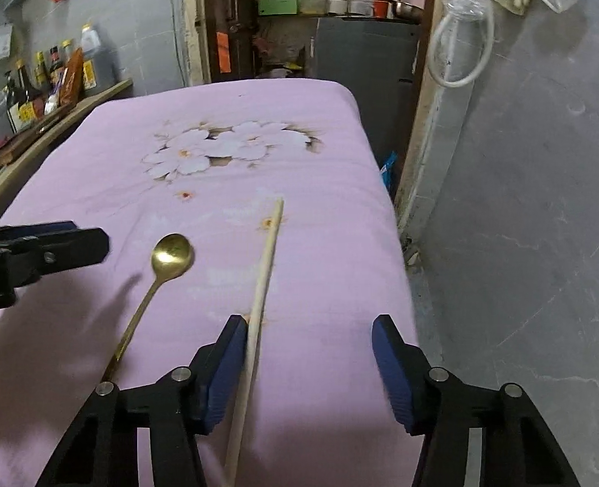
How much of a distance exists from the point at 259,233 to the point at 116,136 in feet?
1.005

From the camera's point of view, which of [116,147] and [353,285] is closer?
[353,285]

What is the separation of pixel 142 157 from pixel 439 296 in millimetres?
971

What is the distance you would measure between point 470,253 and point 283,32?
5.886ft

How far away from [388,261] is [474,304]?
0.685 meters

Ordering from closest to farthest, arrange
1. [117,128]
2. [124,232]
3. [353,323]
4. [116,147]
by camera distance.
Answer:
1. [353,323]
2. [124,232]
3. [116,147]
4. [117,128]

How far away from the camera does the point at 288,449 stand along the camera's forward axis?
0.086 metres

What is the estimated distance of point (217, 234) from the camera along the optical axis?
16.3 cm

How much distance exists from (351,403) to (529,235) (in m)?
0.590

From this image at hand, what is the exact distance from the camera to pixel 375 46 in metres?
0.854

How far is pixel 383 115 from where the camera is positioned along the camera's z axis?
3.576ft

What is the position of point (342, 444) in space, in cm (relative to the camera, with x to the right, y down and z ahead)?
(1.7, 8.1, 8.7)

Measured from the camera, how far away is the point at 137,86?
0.657m

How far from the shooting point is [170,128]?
0.297m

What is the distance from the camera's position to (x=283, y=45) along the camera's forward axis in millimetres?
1533

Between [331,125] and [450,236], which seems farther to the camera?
[450,236]

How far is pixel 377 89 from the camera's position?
994mm

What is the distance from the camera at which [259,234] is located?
162mm

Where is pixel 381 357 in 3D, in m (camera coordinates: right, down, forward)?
(0.033, 0.046, 0.101)

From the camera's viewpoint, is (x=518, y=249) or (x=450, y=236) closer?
(x=518, y=249)

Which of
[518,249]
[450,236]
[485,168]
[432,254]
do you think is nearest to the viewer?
[518,249]

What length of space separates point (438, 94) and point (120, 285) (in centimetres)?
87.3

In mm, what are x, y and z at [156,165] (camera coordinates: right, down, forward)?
(-141, -78, 236)
